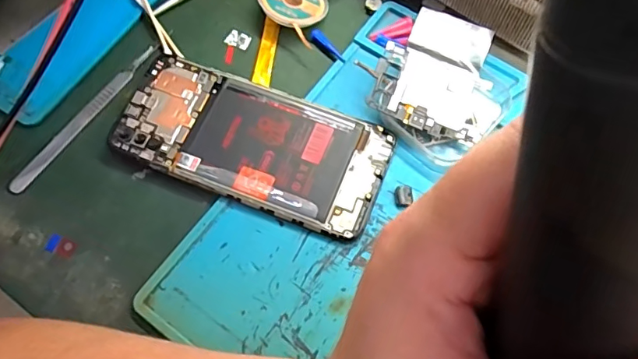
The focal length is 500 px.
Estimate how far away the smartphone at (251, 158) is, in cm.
29.3
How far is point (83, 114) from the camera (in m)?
0.305
